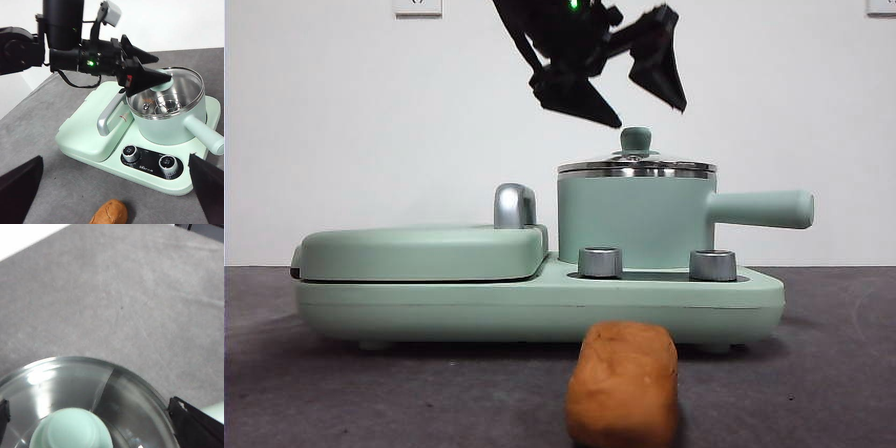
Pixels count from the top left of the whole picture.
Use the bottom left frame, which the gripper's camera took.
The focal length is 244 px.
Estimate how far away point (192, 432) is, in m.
0.098
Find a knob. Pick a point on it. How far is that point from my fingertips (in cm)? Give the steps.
Where the fingertips would meet: at (91, 405), depth ≈ 12.3 cm
Knob: at (70, 444), depth ≈ 13.1 cm
Ahead = object depth − fingertip depth = 13.1 − 12.3 = 0.8 cm
Right of the fingertips ≈ -1.1 cm
Down from the fingertips ≈ 2.2 cm
Straight-line distance = √(ahead² + right² + down²) = √(0.8² + (-1.1)² + 2.2²) = 2.6 cm
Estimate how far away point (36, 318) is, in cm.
43.2
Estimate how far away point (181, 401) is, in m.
0.114
